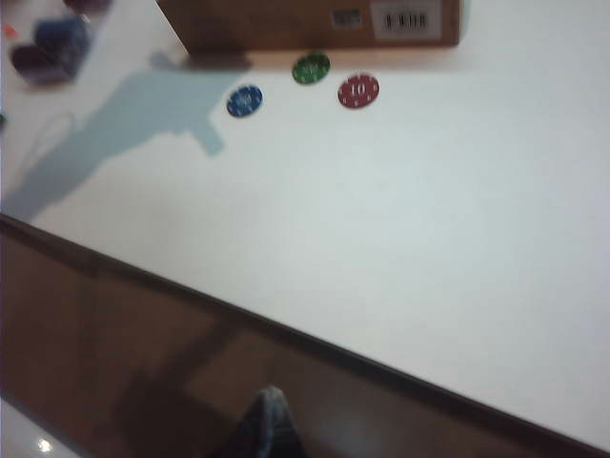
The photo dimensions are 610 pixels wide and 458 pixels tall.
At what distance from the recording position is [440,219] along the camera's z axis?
12.90 inches

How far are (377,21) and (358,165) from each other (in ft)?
0.443

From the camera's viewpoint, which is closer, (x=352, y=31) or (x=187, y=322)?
(x=187, y=322)

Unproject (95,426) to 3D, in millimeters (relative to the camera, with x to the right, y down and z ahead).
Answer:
(-168, 155, 341)

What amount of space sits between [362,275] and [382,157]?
10.5cm

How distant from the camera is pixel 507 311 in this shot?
28.8 centimetres

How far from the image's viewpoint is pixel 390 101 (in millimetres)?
387

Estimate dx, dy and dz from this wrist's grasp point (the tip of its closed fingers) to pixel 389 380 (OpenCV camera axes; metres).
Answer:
(0.062, 0.066, 0.199)

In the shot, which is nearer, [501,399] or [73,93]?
[501,399]

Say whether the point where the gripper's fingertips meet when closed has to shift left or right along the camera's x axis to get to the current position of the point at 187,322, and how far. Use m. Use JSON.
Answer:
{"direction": "left", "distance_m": 0.092}

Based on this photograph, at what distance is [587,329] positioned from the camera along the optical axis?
10.65 inches

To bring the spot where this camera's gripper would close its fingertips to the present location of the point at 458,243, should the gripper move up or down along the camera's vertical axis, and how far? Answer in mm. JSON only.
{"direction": "up", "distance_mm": 25}

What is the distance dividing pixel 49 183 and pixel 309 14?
324 millimetres

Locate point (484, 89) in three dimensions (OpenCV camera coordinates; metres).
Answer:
(0.146, -0.116, 0.366)

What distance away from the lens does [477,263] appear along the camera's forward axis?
30.6cm

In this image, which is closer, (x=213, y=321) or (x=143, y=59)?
(x=213, y=321)

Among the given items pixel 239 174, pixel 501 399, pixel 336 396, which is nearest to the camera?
pixel 501 399

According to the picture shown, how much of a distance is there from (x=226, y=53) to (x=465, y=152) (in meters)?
0.283

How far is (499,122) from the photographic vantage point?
349 millimetres

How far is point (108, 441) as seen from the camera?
33.3 centimetres

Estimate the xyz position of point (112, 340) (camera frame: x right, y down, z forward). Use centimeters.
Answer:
(-16.8, 9.6, 37.1)

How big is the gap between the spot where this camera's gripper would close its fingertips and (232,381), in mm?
248

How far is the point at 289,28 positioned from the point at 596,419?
0.397 m

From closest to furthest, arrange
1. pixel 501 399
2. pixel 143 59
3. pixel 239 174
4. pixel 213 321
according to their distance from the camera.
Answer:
1. pixel 501 399
2. pixel 213 321
3. pixel 239 174
4. pixel 143 59

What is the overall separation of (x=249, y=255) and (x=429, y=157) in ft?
0.552

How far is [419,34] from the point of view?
0.391 metres

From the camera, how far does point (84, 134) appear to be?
19.18 inches
